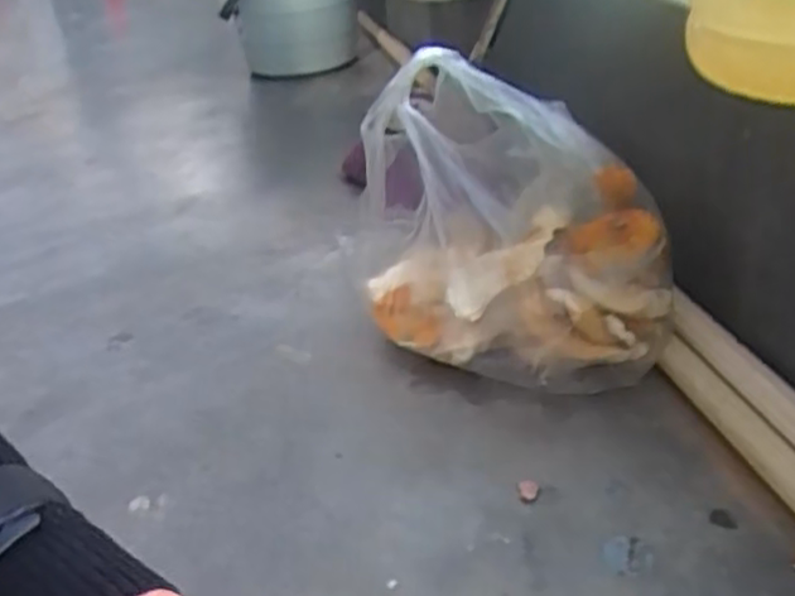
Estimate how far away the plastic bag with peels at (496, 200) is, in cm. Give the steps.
Edge pixels: (457, 51), (457, 367)
Physical size ≈ 26.2 cm
Size in pixels = 367 - 51 = 316 px
Focal length ≈ 830 px
Depth = focal length * physical size / size in pixels = 830 * 26.2 / 316 = 68.8 cm
